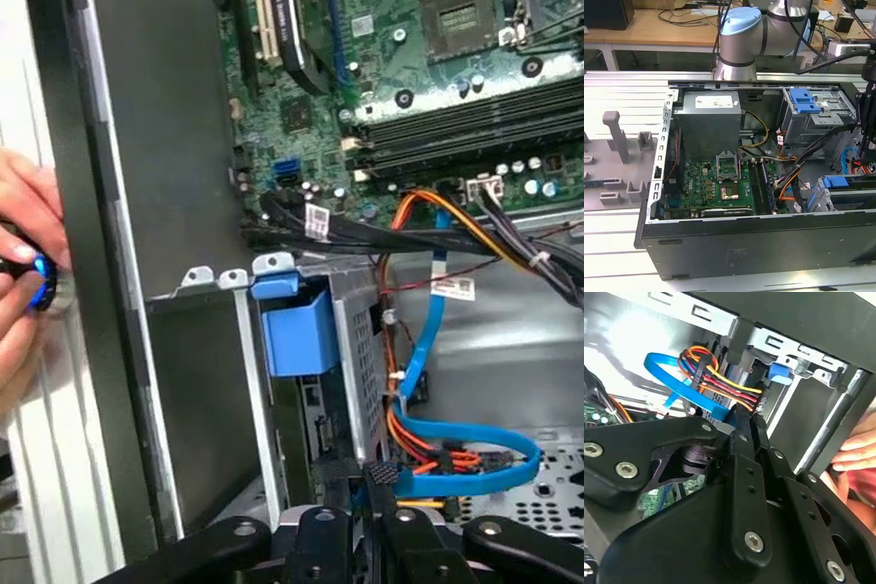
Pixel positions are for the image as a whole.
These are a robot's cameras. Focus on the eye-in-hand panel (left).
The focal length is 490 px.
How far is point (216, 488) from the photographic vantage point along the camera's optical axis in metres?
0.261

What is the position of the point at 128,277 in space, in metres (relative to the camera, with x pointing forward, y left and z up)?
(0.203, 0.067, 0.006)

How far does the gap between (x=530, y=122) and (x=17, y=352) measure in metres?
0.402

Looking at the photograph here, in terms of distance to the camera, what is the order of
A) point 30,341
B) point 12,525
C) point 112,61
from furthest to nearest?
point 12,525 → point 30,341 → point 112,61

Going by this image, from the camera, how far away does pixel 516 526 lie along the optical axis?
10.1 centimetres

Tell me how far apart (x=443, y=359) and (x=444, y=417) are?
0.042 metres

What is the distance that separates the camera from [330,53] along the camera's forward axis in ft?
0.965

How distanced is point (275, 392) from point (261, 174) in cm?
18.9

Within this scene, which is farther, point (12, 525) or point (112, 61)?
point (12, 525)

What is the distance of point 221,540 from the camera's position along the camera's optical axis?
10.4 centimetres

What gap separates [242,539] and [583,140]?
27.9cm

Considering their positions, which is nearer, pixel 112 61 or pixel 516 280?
pixel 112 61

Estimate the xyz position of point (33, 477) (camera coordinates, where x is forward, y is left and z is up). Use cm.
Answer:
(47.5, 24.7, -17.8)

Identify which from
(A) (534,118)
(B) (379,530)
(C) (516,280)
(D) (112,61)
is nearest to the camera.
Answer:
(B) (379,530)

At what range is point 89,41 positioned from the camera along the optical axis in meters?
0.200

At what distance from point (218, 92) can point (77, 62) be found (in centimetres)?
15.0

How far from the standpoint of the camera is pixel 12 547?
4.987 feet

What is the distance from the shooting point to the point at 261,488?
0.270 meters

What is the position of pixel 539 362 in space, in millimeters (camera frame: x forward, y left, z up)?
(301, -160, -45)

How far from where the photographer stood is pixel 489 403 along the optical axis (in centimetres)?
31.6

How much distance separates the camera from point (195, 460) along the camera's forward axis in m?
0.248

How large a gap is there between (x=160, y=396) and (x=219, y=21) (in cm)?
27.4

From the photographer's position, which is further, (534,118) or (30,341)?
(30,341)
